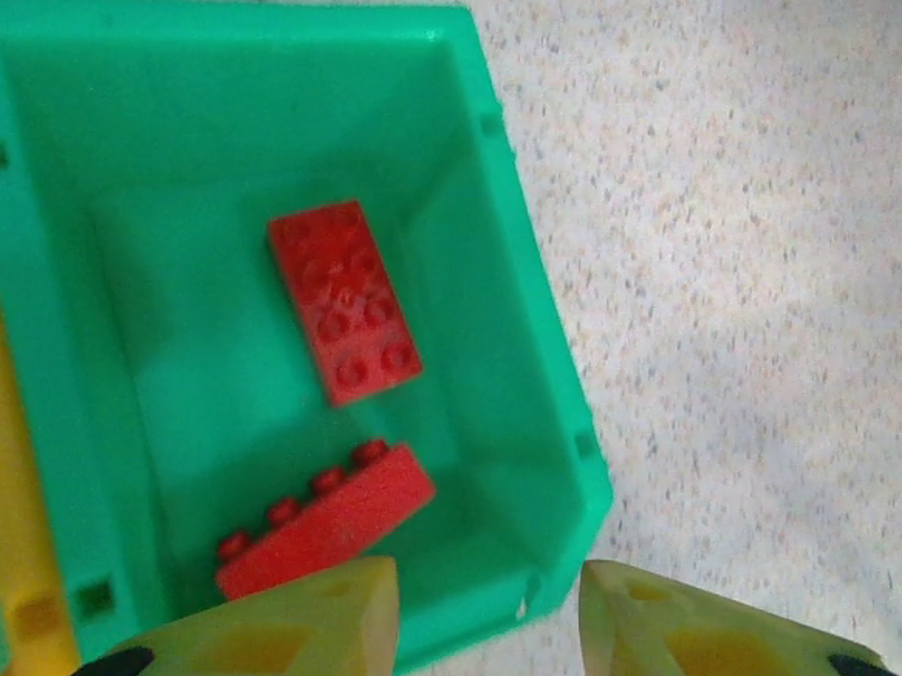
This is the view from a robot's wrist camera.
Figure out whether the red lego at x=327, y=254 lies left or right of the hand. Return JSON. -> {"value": "left"}
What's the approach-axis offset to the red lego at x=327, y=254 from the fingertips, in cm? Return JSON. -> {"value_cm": 12.4}
